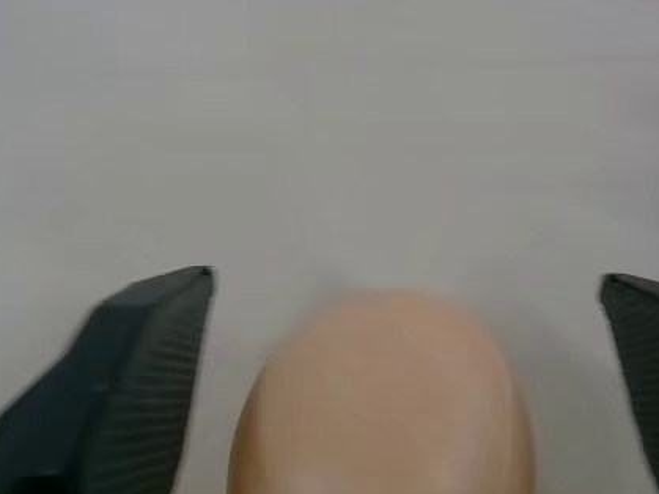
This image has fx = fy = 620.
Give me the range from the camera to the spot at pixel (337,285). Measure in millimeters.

The camera is 123 millimeters from the spot at pixel (337,285).

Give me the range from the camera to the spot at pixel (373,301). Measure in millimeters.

The camera is 89 millimeters from the spot at pixel (373,301).

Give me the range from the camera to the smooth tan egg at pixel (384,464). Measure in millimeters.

The camera is 69 millimeters from the smooth tan egg at pixel (384,464).

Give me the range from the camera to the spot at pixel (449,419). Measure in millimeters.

The camera is 75 millimeters from the spot at pixel (449,419).

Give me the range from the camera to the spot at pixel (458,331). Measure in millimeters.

The camera is 85 millimeters from the spot at pixel (458,331).

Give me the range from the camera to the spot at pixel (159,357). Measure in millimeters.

The camera is 78 millimeters from the spot at pixel (159,357).

